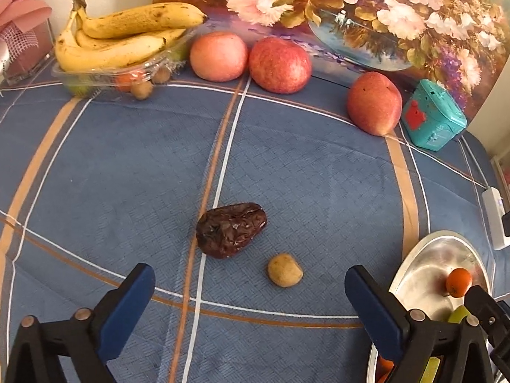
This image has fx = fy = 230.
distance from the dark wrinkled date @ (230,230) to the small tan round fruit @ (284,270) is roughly 4.8 cm
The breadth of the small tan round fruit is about 2.4 cm.
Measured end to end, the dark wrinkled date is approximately 5.5 cm.
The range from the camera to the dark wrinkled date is 15.5 cm.
